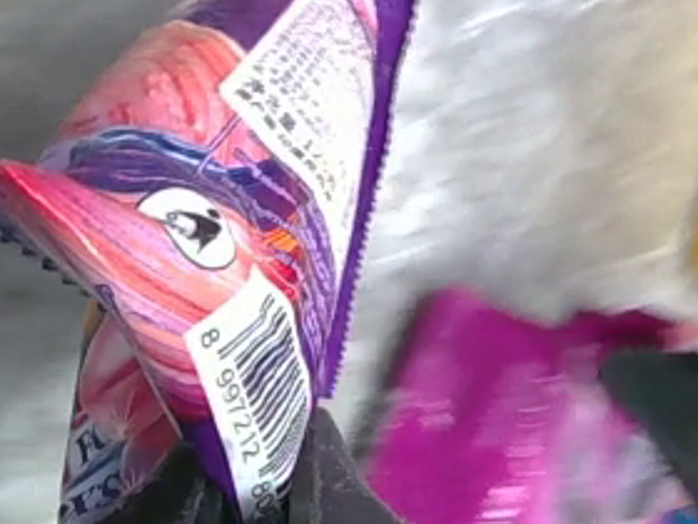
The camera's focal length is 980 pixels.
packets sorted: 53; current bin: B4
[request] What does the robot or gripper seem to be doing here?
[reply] Picking up or handling a packet
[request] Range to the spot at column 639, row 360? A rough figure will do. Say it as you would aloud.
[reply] three hundred nine millimetres
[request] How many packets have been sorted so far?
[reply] So far, 53 packets have been sorted.
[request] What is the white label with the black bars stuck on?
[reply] The barcode label is on the purple and pink packet.
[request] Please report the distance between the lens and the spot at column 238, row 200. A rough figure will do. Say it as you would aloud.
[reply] one hundred fifteen millimetres
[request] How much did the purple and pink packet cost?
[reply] I can't tell what the packet cost from the photo.
